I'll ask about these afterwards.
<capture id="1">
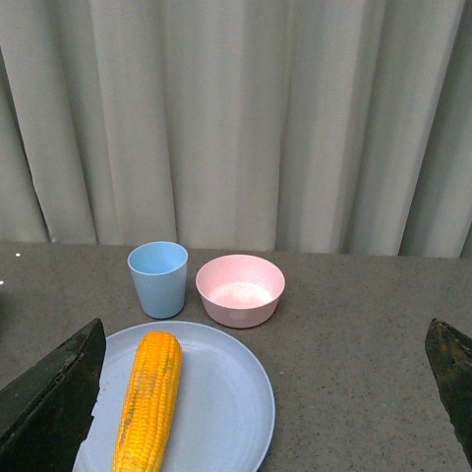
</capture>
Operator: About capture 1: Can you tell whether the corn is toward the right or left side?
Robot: Left.
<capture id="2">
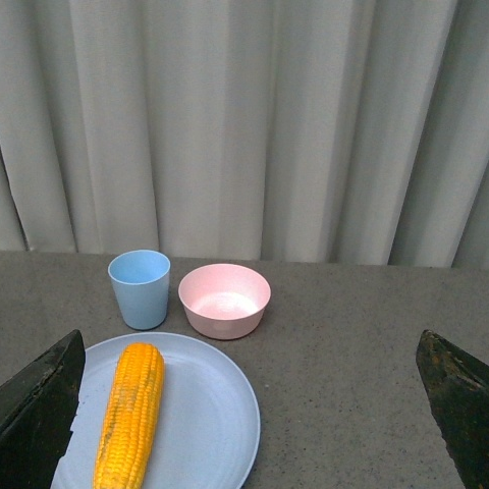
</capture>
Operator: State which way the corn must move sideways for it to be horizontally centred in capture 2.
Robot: Right.
